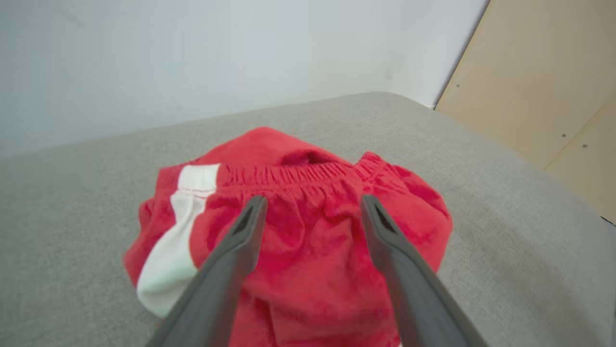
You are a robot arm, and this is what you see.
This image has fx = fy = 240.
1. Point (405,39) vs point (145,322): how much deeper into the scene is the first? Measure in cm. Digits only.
69.6
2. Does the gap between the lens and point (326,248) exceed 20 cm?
no
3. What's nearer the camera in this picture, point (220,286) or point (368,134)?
point (220,286)
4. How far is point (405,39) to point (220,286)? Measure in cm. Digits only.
99.9
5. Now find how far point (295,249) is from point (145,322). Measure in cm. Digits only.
9.4
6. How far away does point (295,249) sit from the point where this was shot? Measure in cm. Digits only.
11.1
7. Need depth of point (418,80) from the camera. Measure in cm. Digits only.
102.8
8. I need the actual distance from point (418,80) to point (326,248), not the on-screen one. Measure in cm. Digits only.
113.9
